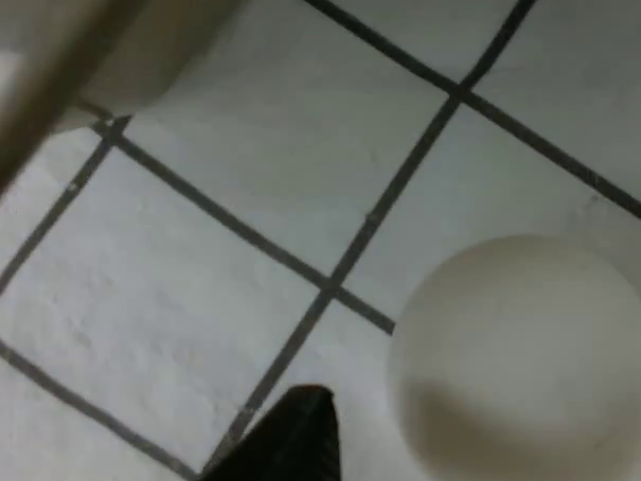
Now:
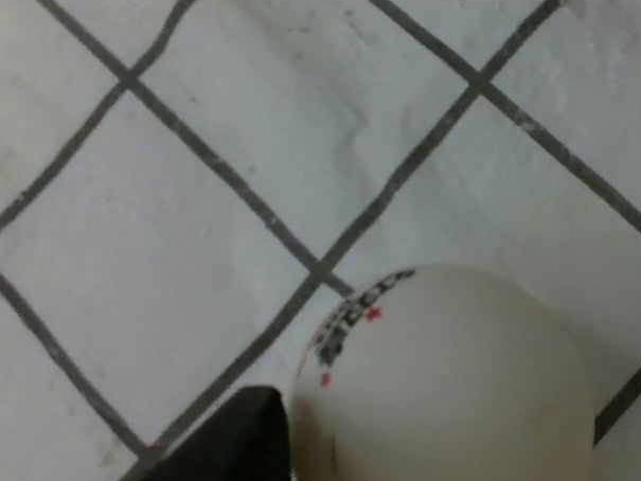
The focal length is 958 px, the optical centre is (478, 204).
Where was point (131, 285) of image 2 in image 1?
out of view
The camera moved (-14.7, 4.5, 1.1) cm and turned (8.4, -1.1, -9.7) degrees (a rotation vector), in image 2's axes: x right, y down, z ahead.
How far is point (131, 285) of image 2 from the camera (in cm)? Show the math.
Same point in image 1: out of view, so can't triangulate
Depth ≈ 15.5 cm
